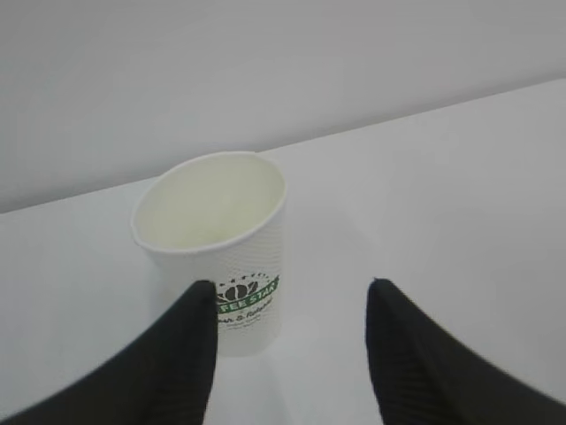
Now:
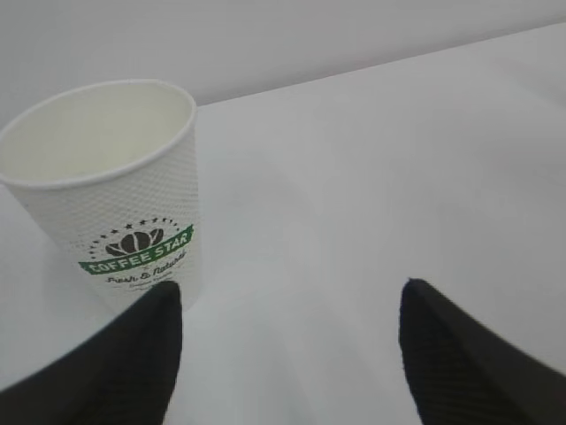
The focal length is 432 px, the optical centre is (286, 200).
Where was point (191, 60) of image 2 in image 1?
[273, 110]
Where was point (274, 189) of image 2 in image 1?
[348, 236]
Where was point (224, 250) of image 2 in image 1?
[303, 293]
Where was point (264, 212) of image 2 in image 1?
[339, 257]
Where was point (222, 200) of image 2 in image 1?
[301, 245]
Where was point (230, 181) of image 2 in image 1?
[308, 226]
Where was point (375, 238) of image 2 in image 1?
[444, 288]
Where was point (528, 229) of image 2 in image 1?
out of view
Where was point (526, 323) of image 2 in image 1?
out of view
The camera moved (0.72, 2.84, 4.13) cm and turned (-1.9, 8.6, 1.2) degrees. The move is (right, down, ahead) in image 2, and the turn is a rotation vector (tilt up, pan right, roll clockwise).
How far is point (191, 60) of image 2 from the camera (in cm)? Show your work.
Match in image 1: (273, 110)
Lens distortion: small
Without the rotation = (273, 110) rotated by (1.9, -8.6, -1.2) degrees = (205, 94)
Parallax in y = 94 - 60 = 34 px
Pixels from centre = 94 - 200 = -106 px
Depth = (focal length * move down - pixels from centre * move ahead) / parallax = (432 * 2.84 - (-106) * 4.13) / 34 = (1226.88 - (-437.78)) / 34 = 1664.66 / 34 = 49.0 cm
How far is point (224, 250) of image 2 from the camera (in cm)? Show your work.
Match in image 1: (303, 293)
Lens distortion: small
Without the rotation = (303, 293) rotated by (1.9, -8.6, -1.2) degrees = (240, 279)
Parallax in y = 279 - 250 = 29 px
Pixels from centre = 279 - 200 = 79 px
Depth = (focal length * move down - pixels from centre * move ahead) / parallax = (432 * 2.84 - 79 * 4.13) / 29 = (1226.88 - 326.27) / 29 = 900.61 / 29 = 31.1 cm
